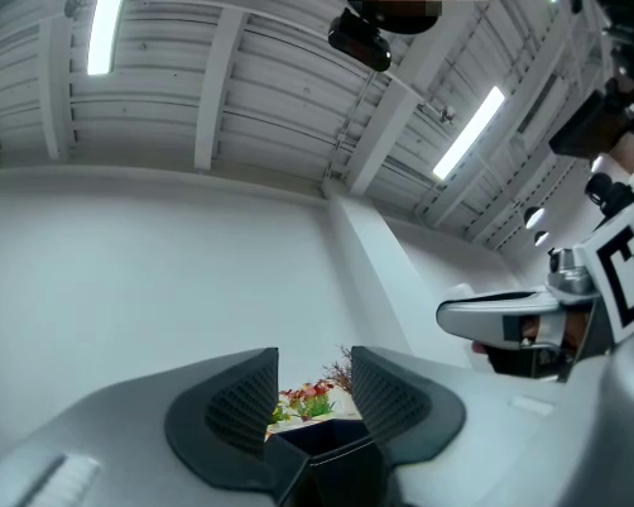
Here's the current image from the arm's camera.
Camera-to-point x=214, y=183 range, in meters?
1.62
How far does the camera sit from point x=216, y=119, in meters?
1.34
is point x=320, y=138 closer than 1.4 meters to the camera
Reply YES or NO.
NO
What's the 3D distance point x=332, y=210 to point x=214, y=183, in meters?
1.23
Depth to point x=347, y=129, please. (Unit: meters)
1.93
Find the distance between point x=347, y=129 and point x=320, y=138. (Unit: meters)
0.34
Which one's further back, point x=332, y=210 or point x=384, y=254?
point x=332, y=210
